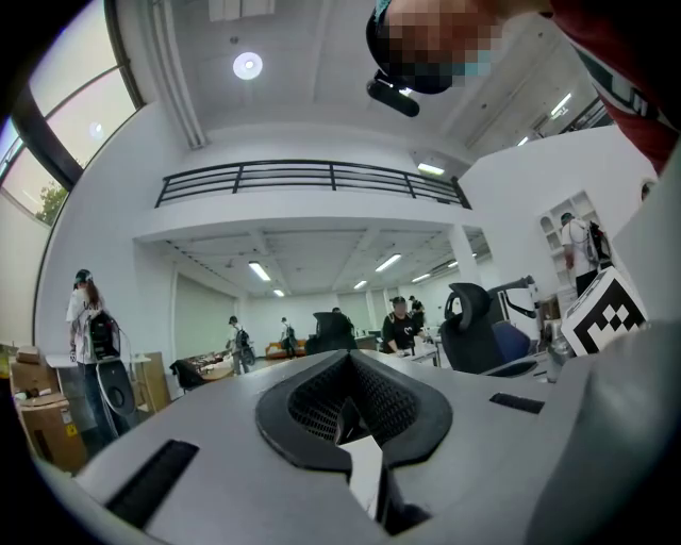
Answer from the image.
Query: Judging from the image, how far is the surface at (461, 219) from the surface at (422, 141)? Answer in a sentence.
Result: The direct distance between the surface at (461, 219) and the surface at (422, 141) works out to 255.8 centimetres.
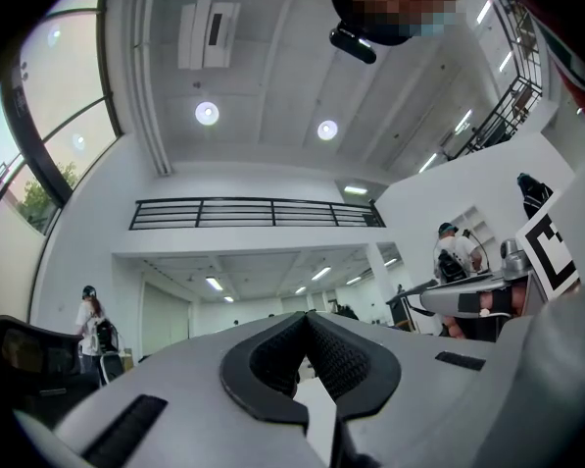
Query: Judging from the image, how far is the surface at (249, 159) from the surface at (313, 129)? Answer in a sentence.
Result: The direct distance between the surface at (249, 159) and the surface at (313, 129) works out to 218.9 centimetres.
